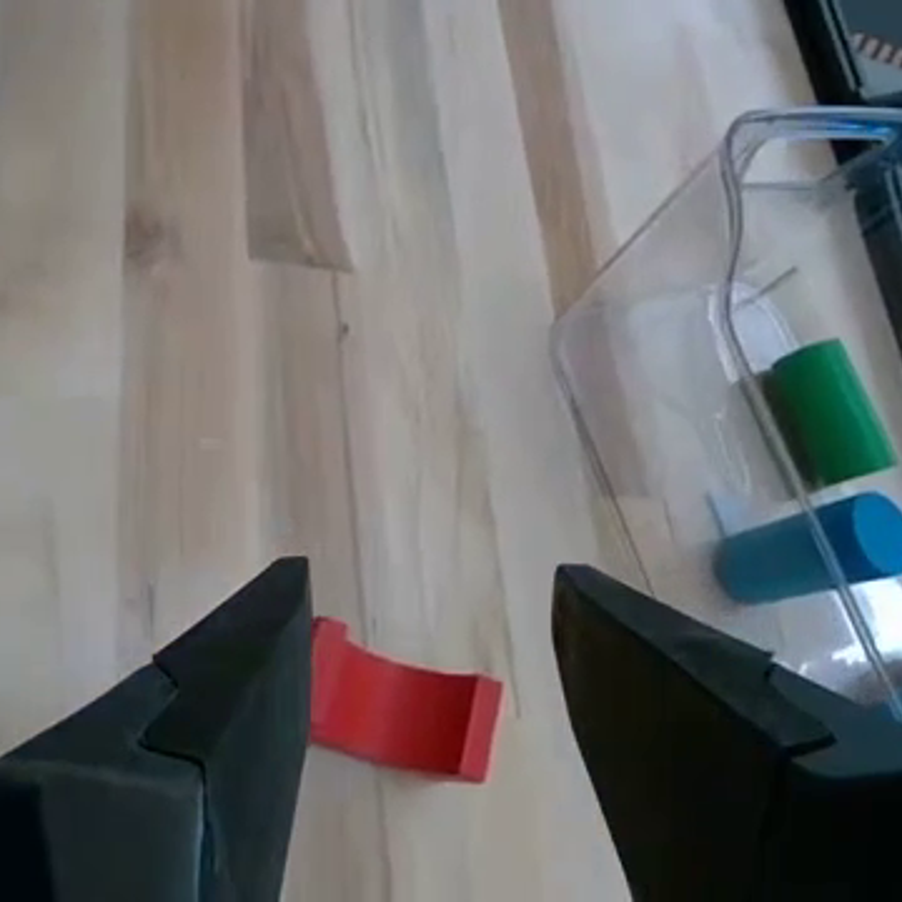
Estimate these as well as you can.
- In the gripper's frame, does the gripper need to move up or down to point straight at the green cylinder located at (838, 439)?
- Down
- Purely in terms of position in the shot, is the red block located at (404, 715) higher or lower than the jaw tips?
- Lower
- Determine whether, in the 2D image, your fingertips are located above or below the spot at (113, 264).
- Below
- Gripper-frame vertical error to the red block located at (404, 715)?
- 10.3 centimeters down
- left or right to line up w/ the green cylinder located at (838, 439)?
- Right
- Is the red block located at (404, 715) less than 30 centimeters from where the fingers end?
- Yes
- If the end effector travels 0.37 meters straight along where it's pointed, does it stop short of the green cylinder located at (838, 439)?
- No
